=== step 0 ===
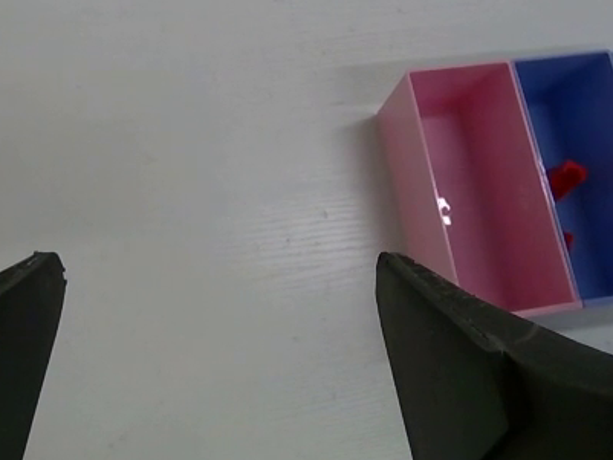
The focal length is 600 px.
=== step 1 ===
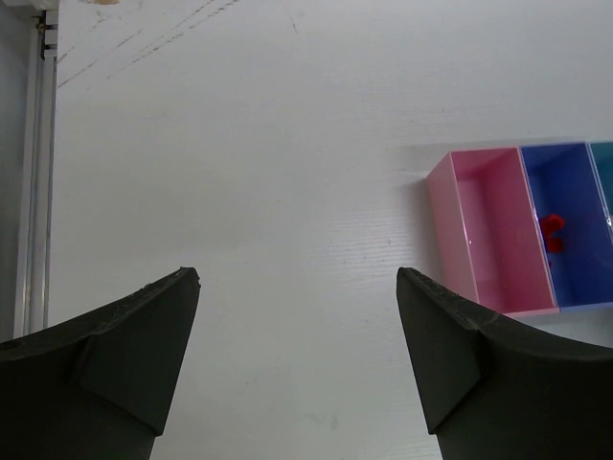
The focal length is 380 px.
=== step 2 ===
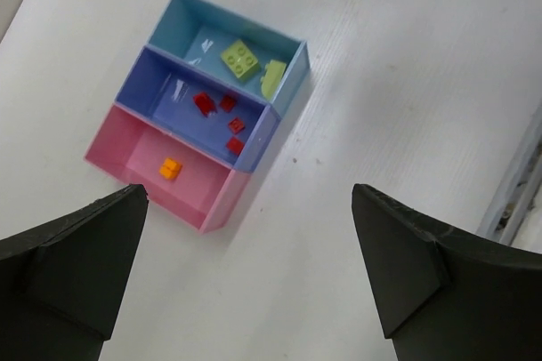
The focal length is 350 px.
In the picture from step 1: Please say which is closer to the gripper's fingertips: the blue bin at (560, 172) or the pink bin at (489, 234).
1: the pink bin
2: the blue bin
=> 1
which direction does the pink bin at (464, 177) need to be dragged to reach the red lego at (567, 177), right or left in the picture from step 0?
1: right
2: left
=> 1
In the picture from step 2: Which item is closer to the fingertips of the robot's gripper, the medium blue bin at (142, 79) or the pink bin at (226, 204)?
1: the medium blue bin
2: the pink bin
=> 2
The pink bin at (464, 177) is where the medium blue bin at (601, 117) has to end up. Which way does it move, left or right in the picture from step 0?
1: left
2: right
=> 1
